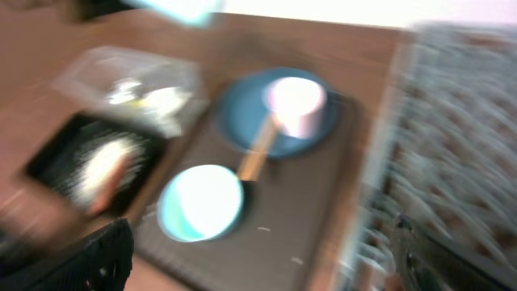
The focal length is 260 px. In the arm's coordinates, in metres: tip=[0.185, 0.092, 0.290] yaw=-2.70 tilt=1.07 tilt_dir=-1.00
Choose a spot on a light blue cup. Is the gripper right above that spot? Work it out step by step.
Light blue cup: pixel (199, 202)
Spot straight below the gripper: below the picture
Gap right in the picture ≈ -0.166 m
Gap up in the picture ≈ 0.152 m
Picture right, in the arm's axes = (cos(yaw), sin(yaw)) = (cos(-2.70), sin(-2.70)) = (-0.904, -0.427)
Picture up, in the arm's axes = (-sin(yaw), cos(yaw)) = (0.427, -0.904)
Move = gap right · picture right + gap up · picture up = -0.166 · (-0.904, -0.427) + 0.152 · (0.427, -0.904) = (0.215, -0.067) m
New position = tip + move = (0.185, 0.092) + (0.215, -0.067) = (0.400, 0.025) m
Length of the move = √(0.215² + (-0.067)²) = 0.225 m
Lined up (within 0.02 m)? 0.225 ≥ 0.02, so no
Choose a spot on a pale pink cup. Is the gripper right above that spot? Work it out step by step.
Pale pink cup: pixel (295, 96)
Spot straight below the gripper: below the picture
Gap right in the picture ≈ 0.012 m
Gap up in the picture ≈ 0.290 m
Picture right, in the arm's axes = (cos(yaw), sin(yaw)) = (cos(-2.70), sin(-2.70)) = (-0.904, -0.427)
Picture up, in the arm's axes = (-sin(yaw), cos(yaw)) = (0.427, -0.904)
Move = gap right · picture right + gap up · picture up = 0.012 · (-0.904, -0.427) + 0.290 · (0.427, -0.904) = (0.113, -0.267) m
New position = tip + move = (0.185, 0.092) + (0.113, -0.267) = (0.298, -0.175) m
Length of the move = √(0.113² + (-0.267)²) = 0.290 m
Lined up (within 0.02 m)? 0.290 ≥ 0.02, so no
